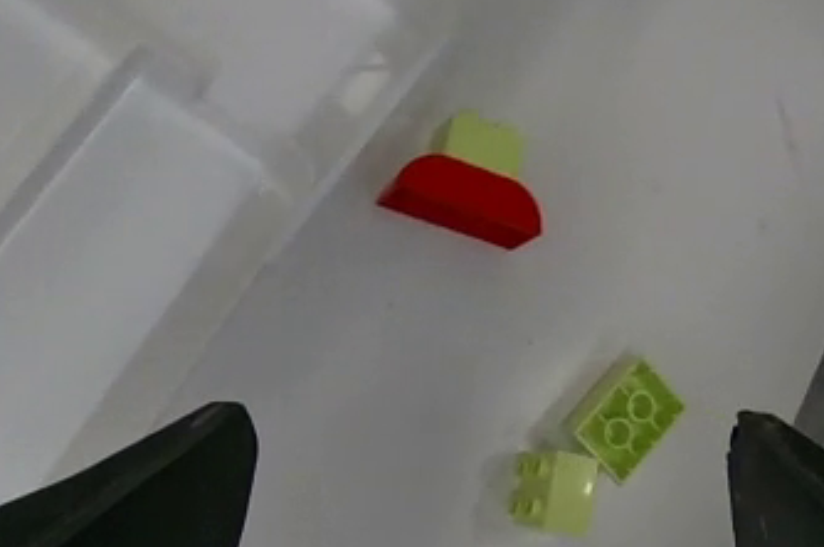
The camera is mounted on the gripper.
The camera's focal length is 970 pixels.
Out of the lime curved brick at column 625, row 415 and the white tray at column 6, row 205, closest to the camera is the white tray.
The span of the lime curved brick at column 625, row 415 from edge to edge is 1.8 in.
